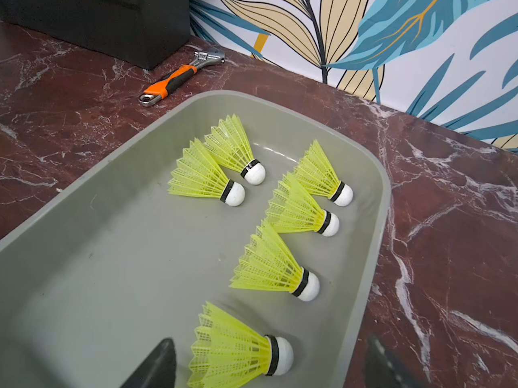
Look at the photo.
<question>my fingertips and the stray shuttlecock seen at (269, 269), less than 300 millimetres apart? Write 1 for yes and 0 for no.</question>
<answer>1</answer>
<question>my fingertips and the shallow grey plastic storage box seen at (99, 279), less than 93 millimetres apart? Write 1 for yes and 0 for no.</question>
<answer>0</answer>
<question>my fingertips and the pinched shuttlecock seen at (199, 178), less than 100 millimetres apart? Write 1 for yes and 0 for no.</question>
<answer>0</answer>
